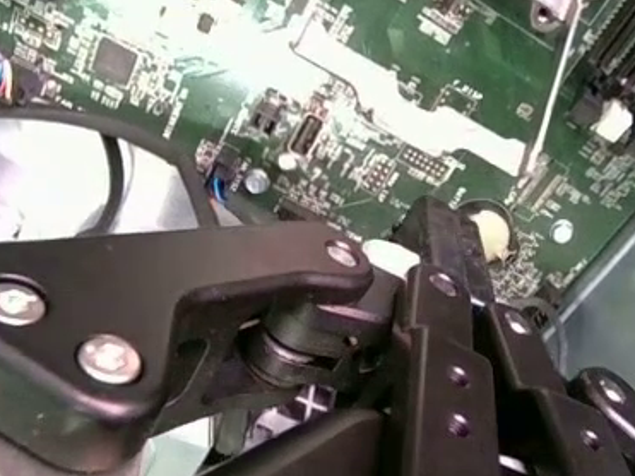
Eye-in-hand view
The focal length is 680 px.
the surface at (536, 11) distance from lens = 7.4 inches
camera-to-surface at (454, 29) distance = 7.7 inches
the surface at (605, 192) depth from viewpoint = 8.4 inches
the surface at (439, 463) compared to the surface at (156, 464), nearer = The surface at (439, 463)
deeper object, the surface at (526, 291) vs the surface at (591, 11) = The surface at (526, 291)
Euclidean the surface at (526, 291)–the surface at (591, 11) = 3.7 inches
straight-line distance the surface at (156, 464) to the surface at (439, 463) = 4.8 inches
